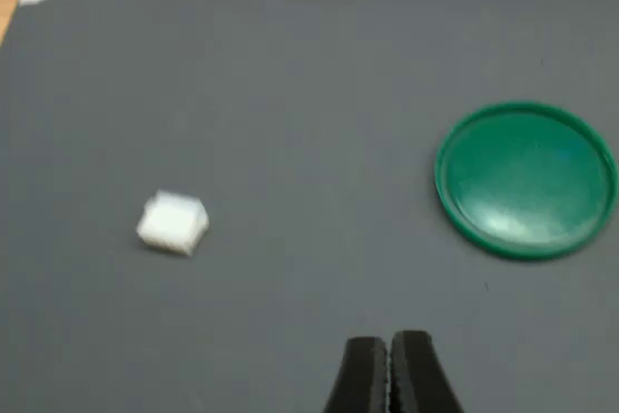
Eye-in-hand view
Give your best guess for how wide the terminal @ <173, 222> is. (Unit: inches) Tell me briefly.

The real-world width of the terminal @ <173, 222> is close to 1.2 in.

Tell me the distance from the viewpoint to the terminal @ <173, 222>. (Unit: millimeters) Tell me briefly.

The camera is separated from the terminal @ <173, 222> by 318 mm.

